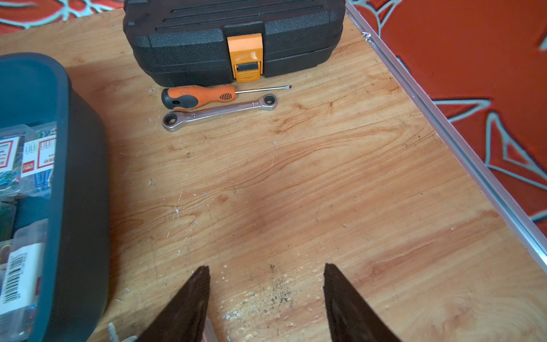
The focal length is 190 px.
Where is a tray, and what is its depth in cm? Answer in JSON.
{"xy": [82, 177], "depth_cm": 15.0}
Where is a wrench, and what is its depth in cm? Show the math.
Location: (218, 113)
Opposite edges: (162, 124), (277, 98)
Apparent span = √((277 − 162)² + (124 − 98)²) = 118 px
True span ≈ 14.0 cm
Depth = focal length × true span ÷ apparent span = 190 × 14.0 ÷ 118 = 22.5 cm
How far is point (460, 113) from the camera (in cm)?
28.3
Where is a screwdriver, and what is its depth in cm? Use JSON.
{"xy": [198, 96], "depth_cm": 22.3}
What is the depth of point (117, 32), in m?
0.288
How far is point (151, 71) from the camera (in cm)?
21.4
